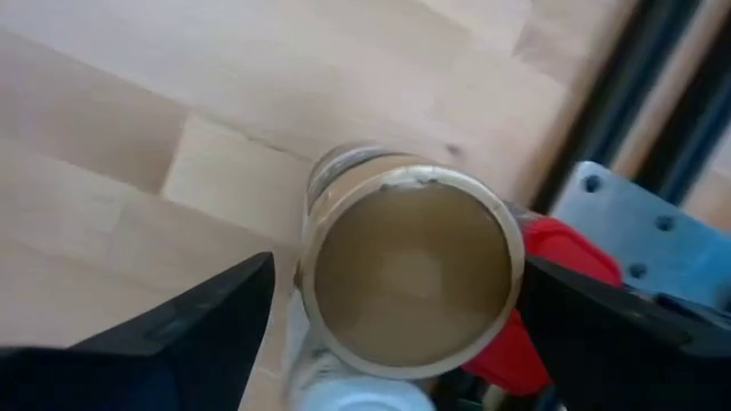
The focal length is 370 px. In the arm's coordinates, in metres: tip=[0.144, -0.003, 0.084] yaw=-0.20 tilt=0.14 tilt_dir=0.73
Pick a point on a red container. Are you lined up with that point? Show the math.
Red container: at (509, 356)
Where the gripper would land: (401, 268)
Error right in the image ≈ 0.045 m
Error up in the image ≈ -0.045 m
Image right, in the arm's axes = (cos(yaw), sin(yaw)) = (cos(-0.20), sin(-0.20)) = (0.980, -0.199)
Image up, in the arm's axes = (-sin(yaw), cos(yaw)) = (0.199, 0.980)
Move = error right × image right + error up × image up = 0.045 × (0.980, -0.199) + (-0.045) × (0.199, 0.980) = (0.035, -0.053) m
New position = tip + move = (0.144, -0.003) + (0.035, -0.053) = (0.179, -0.056) m
Length of the move = √(0.035² + (-0.053)²) = 0.064 m
Lined up (within 0.02 m)? 0.064 ≥ 0.02, so no
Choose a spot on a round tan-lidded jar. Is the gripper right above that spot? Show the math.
Round tan-lidded jar: at (412, 274)
Where the gripper would land: (401, 268)
Error right in the image ≈ 0.002 m
Error up in the image ≈ 0.001 m
Image right, in the arm's axes = (cos(yaw), sin(yaw)) = (cos(-0.20), sin(-0.20)) = (0.980, -0.199)
Image up, in the arm's axes = (-sin(yaw), cos(yaw)) = (0.199, 0.980)
Move = error right × image right + error up × image up = 0.002 × (0.980, -0.199) + 0.001 × (0.199, 0.980) = (0.002, 0.001) m
New position = tip + move = (0.144, -0.003) + (0.002, 0.001) = (0.146, -0.002) m
Length of the move = √(0.002² + 0.001²) = 0.002 m
Lined up (within 0.02 m)? 0.002 < 0.02, so yes
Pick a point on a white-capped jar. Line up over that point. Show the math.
White-capped jar: at (342, 393)
Where the gripper would land: (401, 268)
Error right in the image ≈ -0.018 m
Error up in the image ≈ -0.037 m
Image right, in the arm's axes = (cos(yaw), sin(yaw)) = (cos(-0.20), sin(-0.20)) = (0.980, -0.199)
Image up, in the arm's axes = (-sin(yaw), cos(yaw)) = (0.199, 0.980)
Move = error right × image right + error up × image up = -0.018 × (0.980, -0.199) + (-0.037) × (0.199, 0.980) = (-0.025, -0.033) m
New position = tip + move = (0.144, -0.003) + (-0.025, -0.033) = (0.119, -0.036) m
Length of the move = √((-0.025)² + (-0.033)²) = 0.041 m
Already lined up (within 0.02 m)? 0.041 ≥ 0.02, so no
